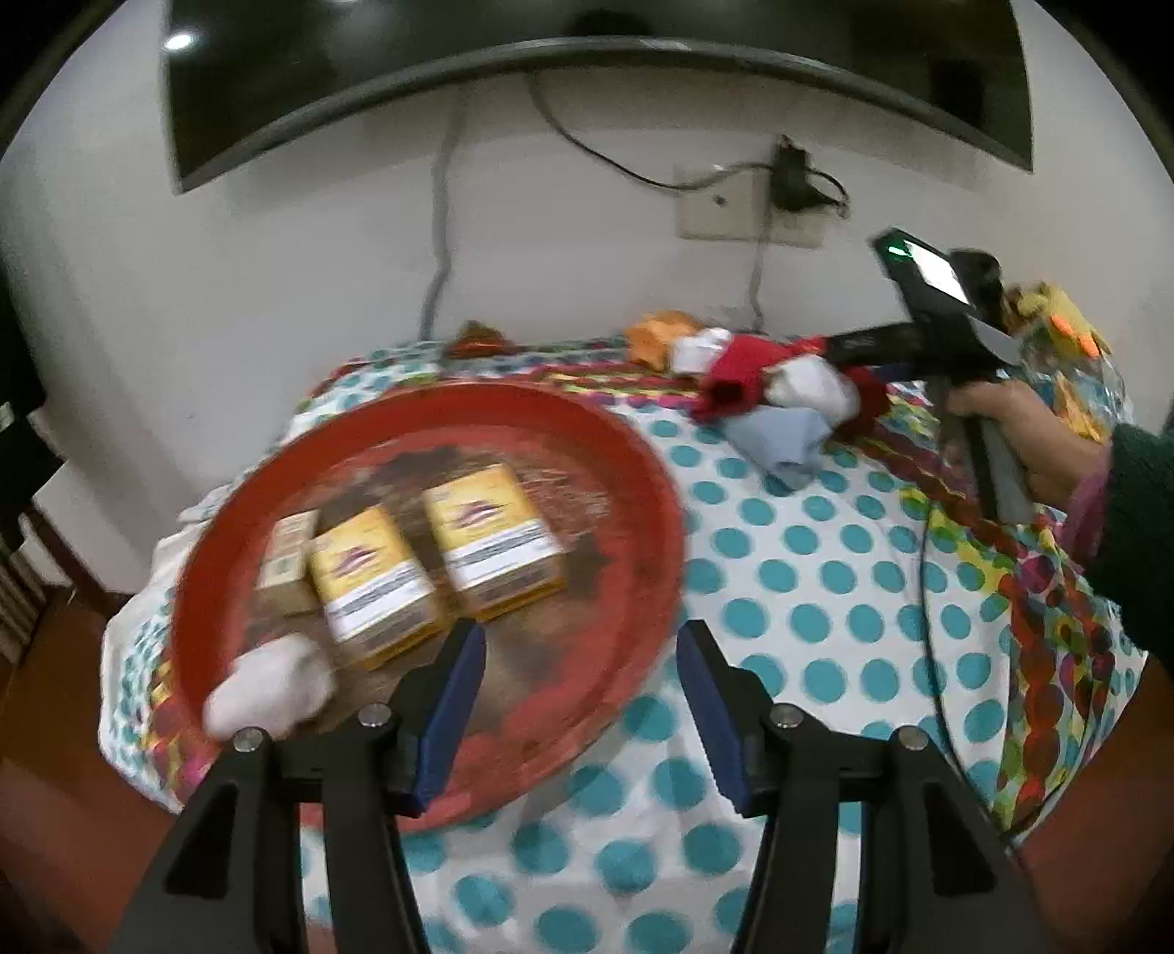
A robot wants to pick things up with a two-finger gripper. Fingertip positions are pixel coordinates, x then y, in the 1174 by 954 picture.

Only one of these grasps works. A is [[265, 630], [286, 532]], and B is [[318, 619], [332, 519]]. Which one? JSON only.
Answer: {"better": "B", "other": "off_balance"}

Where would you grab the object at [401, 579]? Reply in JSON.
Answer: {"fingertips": [[324, 627], [400, 524]]}

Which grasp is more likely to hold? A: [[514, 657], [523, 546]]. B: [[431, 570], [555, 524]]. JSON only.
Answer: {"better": "B", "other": "finger_hits_object"}

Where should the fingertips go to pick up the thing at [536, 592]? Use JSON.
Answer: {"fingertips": [[434, 570], [550, 522]]}

